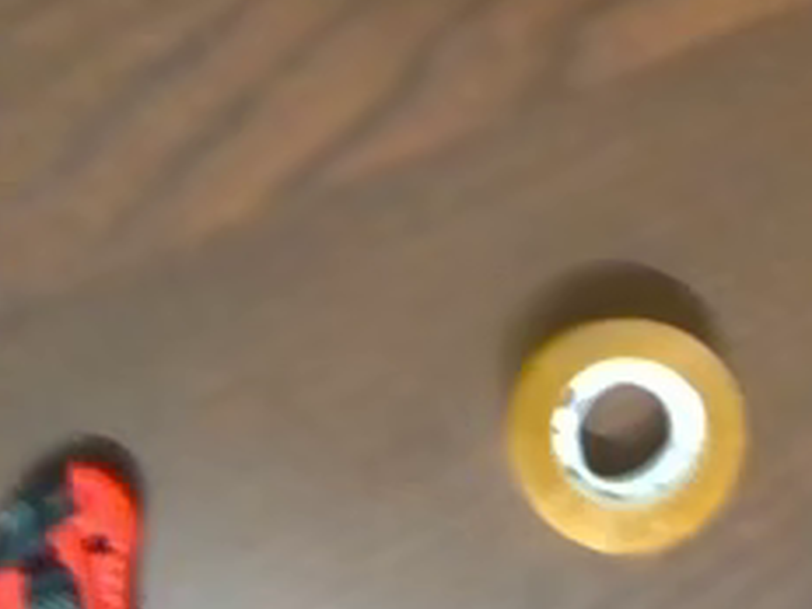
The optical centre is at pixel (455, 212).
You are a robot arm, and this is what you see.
1. Can you work out the 3D position of the red cutter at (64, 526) relative to the camera? Please use x forward, y left, z up and give the numbers in centimeters.
[26.6, 9.2, -7.4]
2. In the camera's frame, with x forward, y left, z up, what is the (x, y, z) position of the tape roll in centimeters?
[26.7, -4.1, -7.1]
